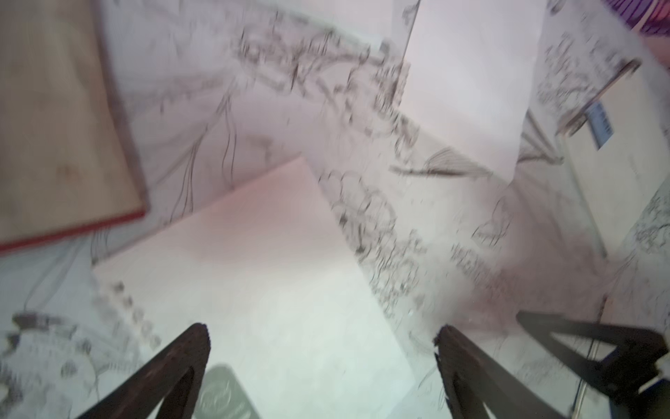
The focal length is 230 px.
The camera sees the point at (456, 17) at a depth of 26.1 cm.
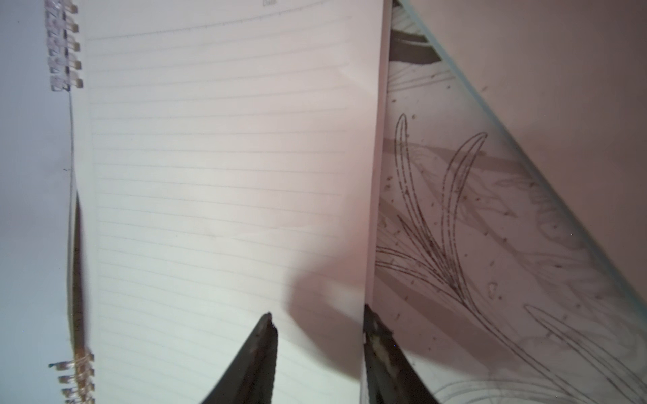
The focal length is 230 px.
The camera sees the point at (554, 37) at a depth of 7.9 cm.
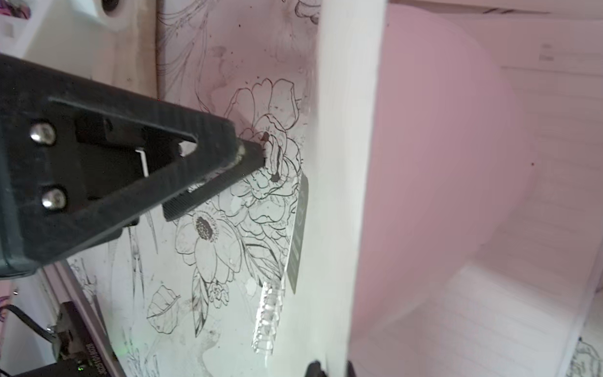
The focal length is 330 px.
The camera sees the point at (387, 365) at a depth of 16.8 cm.
